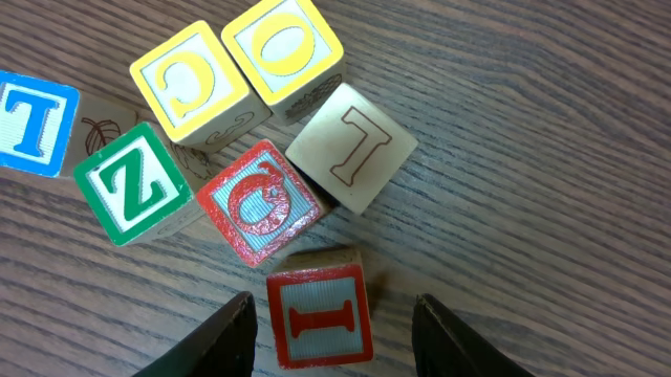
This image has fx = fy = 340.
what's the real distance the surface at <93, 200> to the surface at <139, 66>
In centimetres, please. Roughly 4.5 centimetres in a straight line.
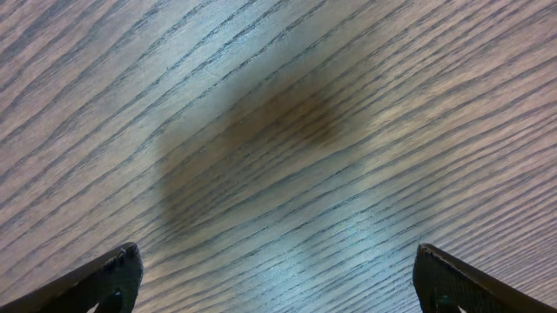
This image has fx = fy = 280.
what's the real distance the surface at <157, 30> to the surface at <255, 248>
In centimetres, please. Roughly 11.8 centimetres in a straight line.
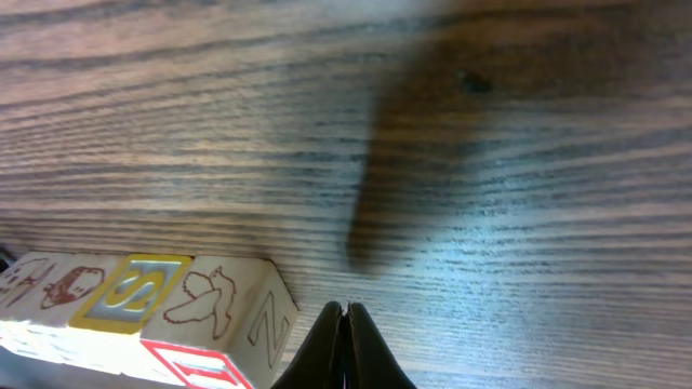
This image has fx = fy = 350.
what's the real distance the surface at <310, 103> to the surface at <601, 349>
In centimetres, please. Roughly 10.3 centimetres in a straight line.
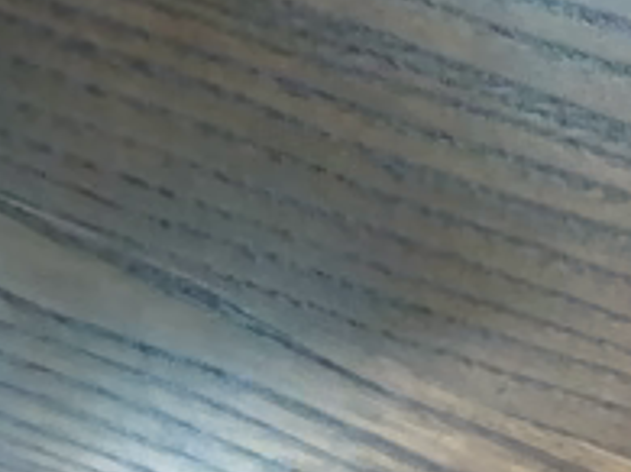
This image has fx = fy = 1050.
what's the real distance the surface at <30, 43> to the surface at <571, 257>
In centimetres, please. Roughly 8.7 centimetres in a straight line.
